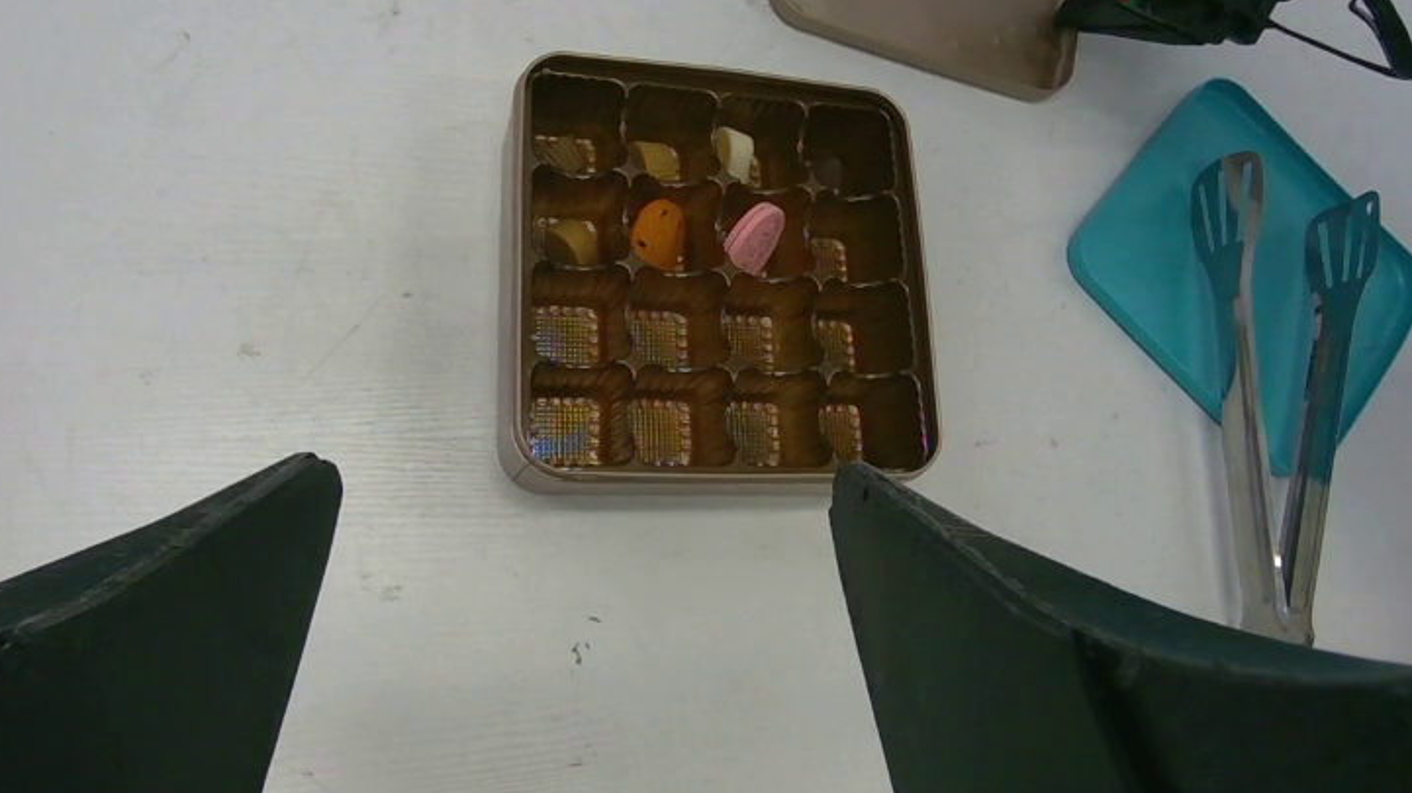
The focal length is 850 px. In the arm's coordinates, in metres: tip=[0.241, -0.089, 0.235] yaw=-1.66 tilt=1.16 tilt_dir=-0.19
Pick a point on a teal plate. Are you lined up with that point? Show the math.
Teal plate: at (1134, 263)
Going straight down, the gripper lands at: (478, 553)
Offset right in the picture ≈ 0.356 m
Offset up in the picture ≈ 0.168 m
Picture right, in the arm's axes = (cos(yaw), sin(yaw)) = (cos(-1.66), sin(-1.66)) = (-0.089, -0.996)
Picture up, in the arm's axes = (-sin(yaw), cos(yaw)) = (0.996, -0.089)
Move = offset right * picture right + offset up * picture up = 0.356 * (-0.089, -0.996) + 0.168 * (0.996, -0.089) = (0.136, -0.370) m
New position = tip + move = (0.241, -0.089) + (0.136, -0.370) = (0.377, -0.459) m
Length of the move = sqrt(0.136^2 + (-0.370)^2) = 0.394 m
Lined up (within 0.02 m)? 0.394 >= 0.02, so no
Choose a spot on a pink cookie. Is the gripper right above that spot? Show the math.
Pink cookie: at (760, 226)
Going straight down, the gripper lands at: (478, 553)
Offset right in the picture ≈ 0.115 m
Offset up in the picture ≈ 0.145 m
Picture right, in the arm's axes = (cos(yaw), sin(yaw)) = (cos(-1.66), sin(-1.66)) = (-0.089, -0.996)
Picture up, in the arm's axes = (-sin(yaw), cos(yaw)) = (0.996, -0.089)
Move = offset right * picture right + offset up * picture up = 0.115 * (-0.089, -0.996) + 0.145 * (0.996, -0.089) = (0.134, -0.127) m
New position = tip + move = (0.241, -0.089) + (0.134, -0.127) = (0.375, -0.216) m
Length of the move = sqrt(0.134^2 + (-0.127)^2) = 0.185 m
Lined up (within 0.02 m)? 0.185 >= 0.02, so no
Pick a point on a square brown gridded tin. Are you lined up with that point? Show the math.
Square brown gridded tin: at (702, 376)
Going straight down, the gripper lands at: (478, 553)
Offset right in the picture ≈ 0.093 m
Offset up in the picture ≈ 0.079 m
Picture right, in the arm's axes = (cos(yaw), sin(yaw)) = (cos(-1.66), sin(-1.66)) = (-0.089, -0.996)
Picture up, in the arm's axes = (-sin(yaw), cos(yaw)) = (0.996, -0.089)
Move = offset right * picture right + offset up * picture up = 0.093 * (-0.089, -0.996) + 0.079 * (0.996, -0.089) = (0.070, -0.100) m
New position = tip + move = (0.241, -0.089) + (0.070, -0.100) = (0.311, -0.189) m
Length of the move = sqrt(0.070^2 + (-0.100)^2) = 0.122 m
Lined up (within 0.02 m)? 0.122 >= 0.02, so no
